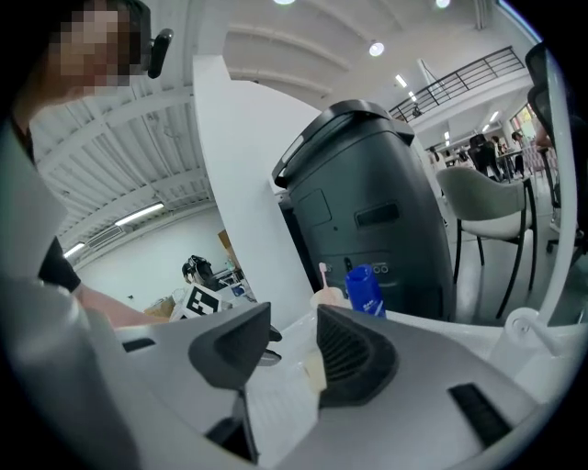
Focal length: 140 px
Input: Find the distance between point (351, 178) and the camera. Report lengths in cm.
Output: 36.5 centimeters
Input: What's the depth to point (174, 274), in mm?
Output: 2832 millimeters
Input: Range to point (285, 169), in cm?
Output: 50.0 centimeters
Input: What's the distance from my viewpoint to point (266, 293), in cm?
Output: 53.8 centimeters
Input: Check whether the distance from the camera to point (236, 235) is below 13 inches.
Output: no
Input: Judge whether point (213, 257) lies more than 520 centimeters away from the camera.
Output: no
